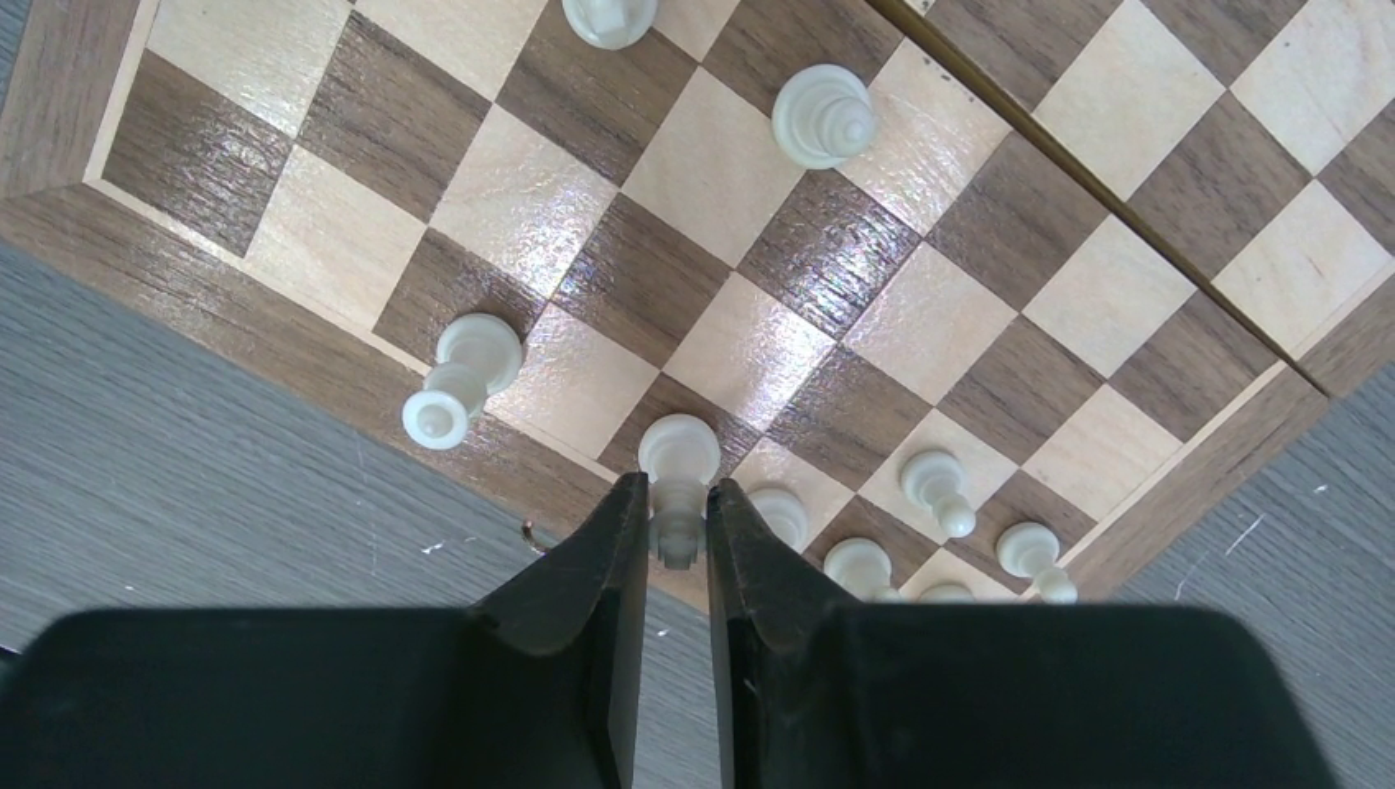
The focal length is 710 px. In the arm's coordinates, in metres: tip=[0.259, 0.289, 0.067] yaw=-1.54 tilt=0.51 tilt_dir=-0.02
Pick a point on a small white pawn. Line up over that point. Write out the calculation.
Small white pawn: at (472, 373)
Spot straight below the gripper: (673, 447)
Error right in the picture ≈ -0.041 m
Error up in the picture ≈ 0.024 m
Picture right, in the arm's axes = (cos(yaw), sin(yaw)) = (cos(-1.54), sin(-1.54)) = (0.031, -1.000)
Picture up, in the arm's axes = (-sin(yaw), cos(yaw)) = (1.000, 0.031)
Move = error right × picture right + error up × picture up = -0.041 × (0.031, -1.000) + 0.024 × (1.000, 0.031) = (0.023, 0.042) m
New position = tip + move = (0.259, 0.289) + (0.023, 0.042) = (0.282, 0.331) m
Length of the move = √(0.023² + 0.042²) = 0.048 m
Lined up to begin with (within 0.02 m)? 0.048 ≥ 0.02, so no
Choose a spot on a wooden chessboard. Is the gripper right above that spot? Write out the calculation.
Wooden chessboard: at (331, 171)
Spot straight below the gripper: (673, 447)
Error right in the picture ≈ -0.072 m
Error up in the picture ≈ 0.063 m
Picture right, in the arm's axes = (cos(yaw), sin(yaw)) = (cos(-1.54), sin(-1.54)) = (0.031, -1.000)
Picture up, in the arm's axes = (-sin(yaw), cos(yaw)) = (1.000, 0.031)
Move = error right × picture right + error up × picture up = -0.072 × (0.031, -1.000) + 0.063 × (1.000, 0.031) = (0.061, 0.074) m
New position = tip + move = (0.259, 0.289) + (0.061, 0.074) = (0.320, 0.363) m
Length of the move = √(0.061² + 0.074²) = 0.096 m
Lined up (within 0.02 m)? 0.096 ≥ 0.02, so no
